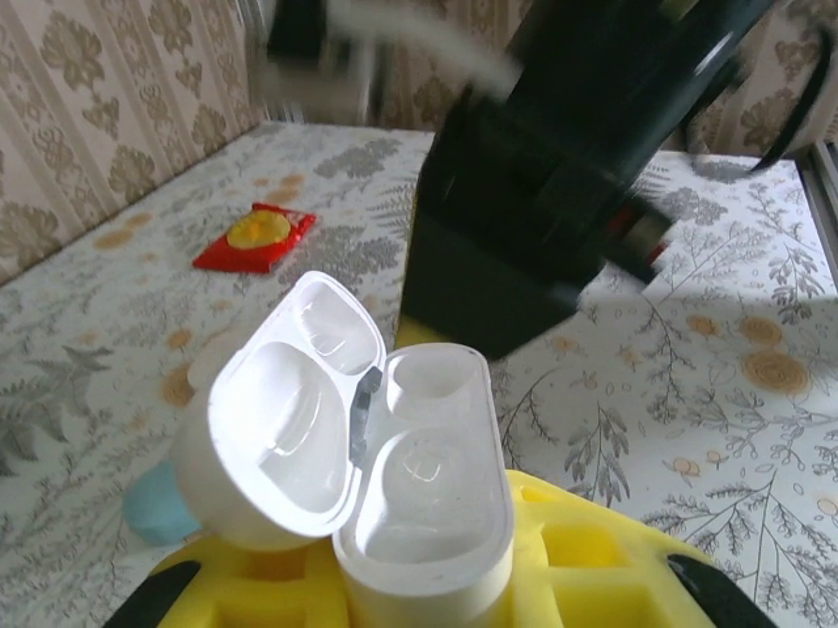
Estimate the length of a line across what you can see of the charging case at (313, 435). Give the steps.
True size ≈ 3.7 cm
Edges: (207, 381), (512, 536)
Apparent size = √((512 − 207)² + (536 − 381)²) = 342 px
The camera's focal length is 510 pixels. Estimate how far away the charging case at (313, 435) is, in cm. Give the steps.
Distance from the camera = focal length × true size ÷ apparent size = 510 × 3.7 ÷ 342 = 5.5 cm
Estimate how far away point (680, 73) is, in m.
0.13
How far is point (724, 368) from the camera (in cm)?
33.9
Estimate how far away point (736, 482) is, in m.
0.28
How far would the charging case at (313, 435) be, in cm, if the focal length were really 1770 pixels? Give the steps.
Distance from the camera = focal length × true size ÷ apparent size = 1770 × 3.7 ÷ 342 = 19.1 cm
